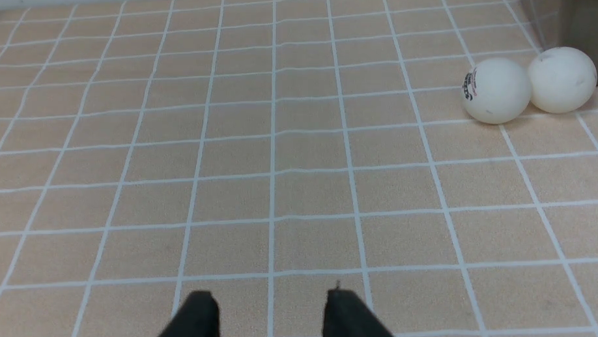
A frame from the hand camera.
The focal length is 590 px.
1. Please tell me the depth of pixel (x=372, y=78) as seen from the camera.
43 centimetres
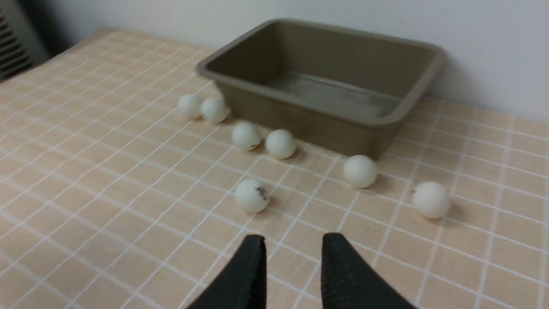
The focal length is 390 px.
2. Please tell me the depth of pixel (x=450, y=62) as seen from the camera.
58 centimetres
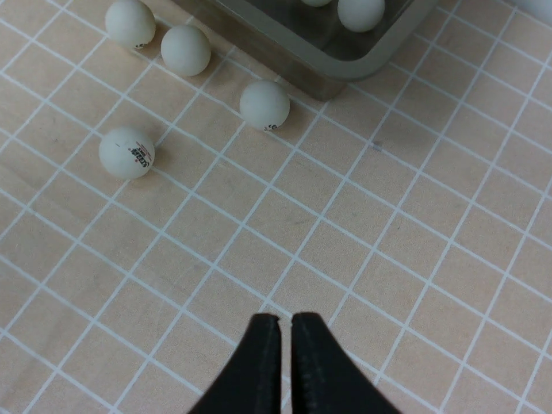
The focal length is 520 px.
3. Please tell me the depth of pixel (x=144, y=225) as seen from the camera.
40 centimetres
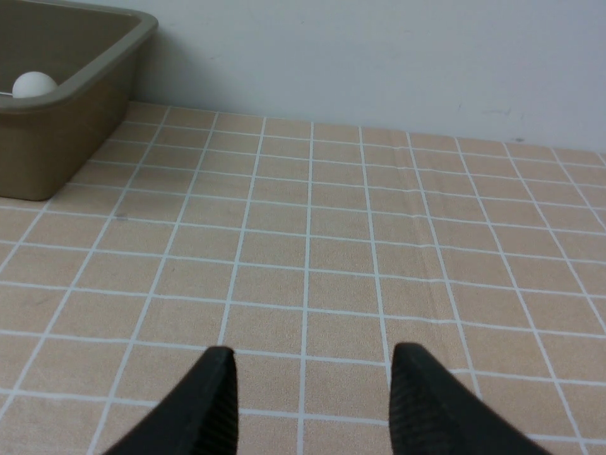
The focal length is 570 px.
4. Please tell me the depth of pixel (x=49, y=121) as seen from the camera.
37 centimetres
